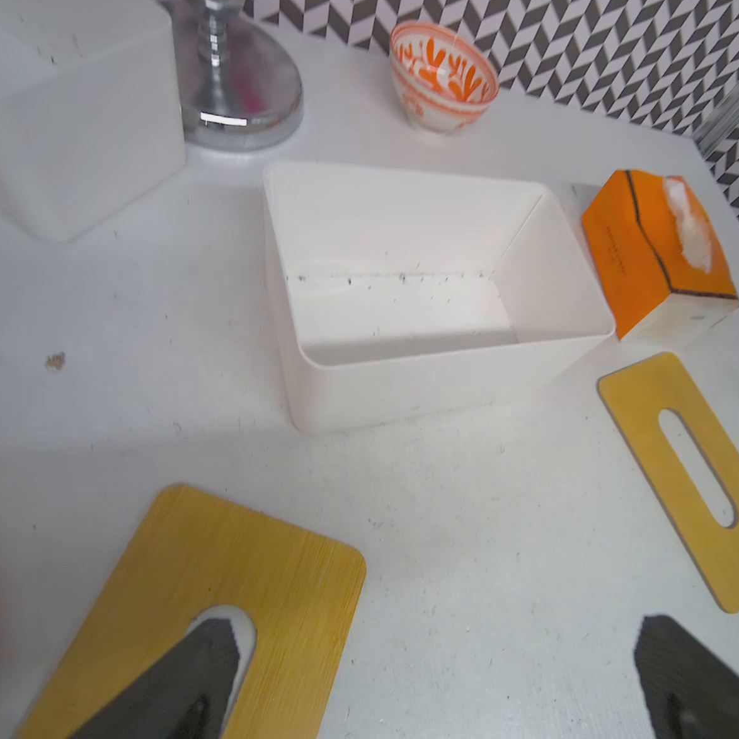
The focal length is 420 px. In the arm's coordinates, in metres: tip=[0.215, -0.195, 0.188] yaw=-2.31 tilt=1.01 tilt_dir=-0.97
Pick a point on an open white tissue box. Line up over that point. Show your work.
Open white tissue box: at (429, 389)
Going straight down, the gripper lands at: (312, 635)
Offset right in the picture ≈ 0.054 m
Offset up in the picture ≈ 0.132 m
Picture right, in the arm's axes = (cos(yaw), sin(yaw)) = (cos(-2.31), sin(-2.31)) = (-0.674, -0.739)
Picture up, in the arm's axes = (-sin(yaw), cos(yaw)) = (0.739, -0.674)
Move = offset right × picture right + offset up × picture up = 0.054 × (-0.674, -0.739) + 0.132 × (0.739, -0.674) = (0.061, -0.129) m
Target = tip + move = (0.215, -0.195) + (0.061, -0.129) = (0.276, -0.324) m
Length of the move = √(0.061² + (-0.129)²) = 0.143 m
Lined up to begin with (within 0.02 m)? 0.143 ≥ 0.02, so no
